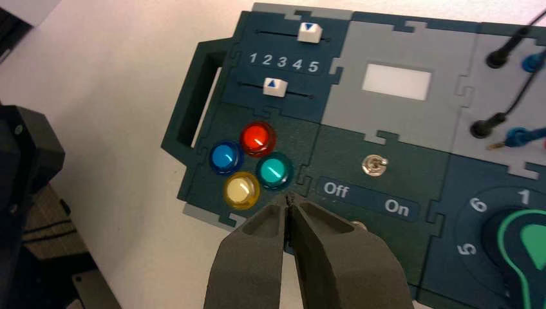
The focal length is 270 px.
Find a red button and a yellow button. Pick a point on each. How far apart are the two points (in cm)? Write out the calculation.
Red button: at (257, 138), depth ≈ 23.7 cm
Yellow button: at (241, 190), depth ≈ 23.2 cm
Offset across the image ≈ 4.7 cm
Depth offset = 23.7 - 23.2 = 0.5 cm
Distance = sqrt(offset across the image^2 + depth offset^2) = sqrt(4.7^2 + 0.5^2) = 4.7 cm
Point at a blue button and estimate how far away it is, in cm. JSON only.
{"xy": [226, 158], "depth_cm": 24.1}
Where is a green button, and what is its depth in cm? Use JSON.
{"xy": [274, 170], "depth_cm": 22.7}
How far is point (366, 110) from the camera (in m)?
0.226
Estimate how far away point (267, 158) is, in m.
0.231
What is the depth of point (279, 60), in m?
0.255
